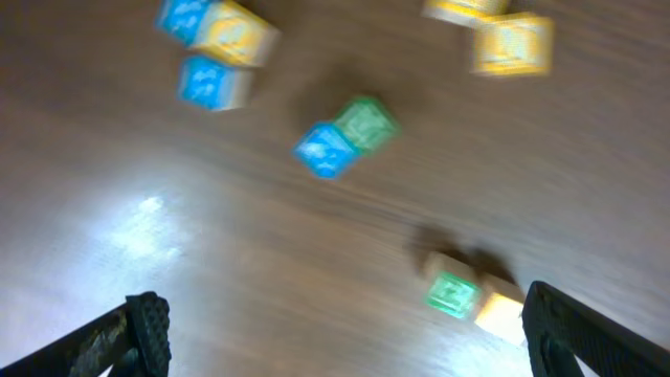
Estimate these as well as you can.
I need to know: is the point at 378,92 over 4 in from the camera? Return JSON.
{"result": true}
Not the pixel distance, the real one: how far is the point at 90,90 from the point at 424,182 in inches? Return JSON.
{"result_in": 11.2}
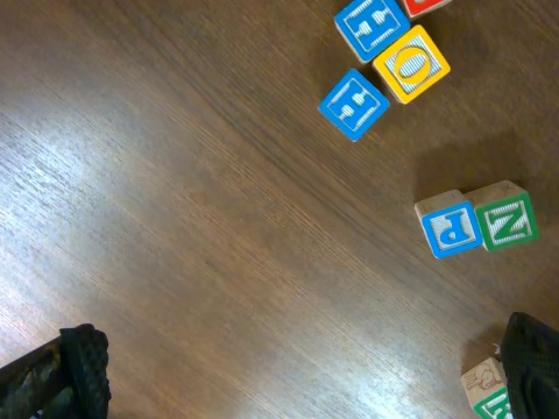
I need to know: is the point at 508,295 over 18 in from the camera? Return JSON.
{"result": false}
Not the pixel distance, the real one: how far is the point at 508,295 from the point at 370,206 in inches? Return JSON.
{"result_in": 4.6}
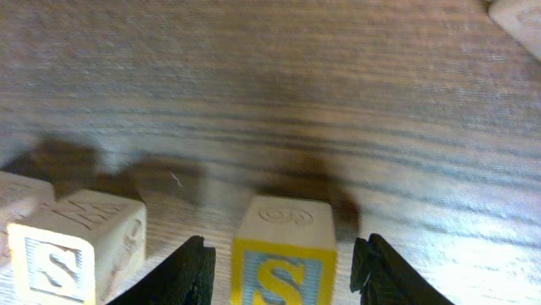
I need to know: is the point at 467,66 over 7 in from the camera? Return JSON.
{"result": false}
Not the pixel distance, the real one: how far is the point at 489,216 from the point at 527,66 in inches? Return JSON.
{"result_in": 2.0}
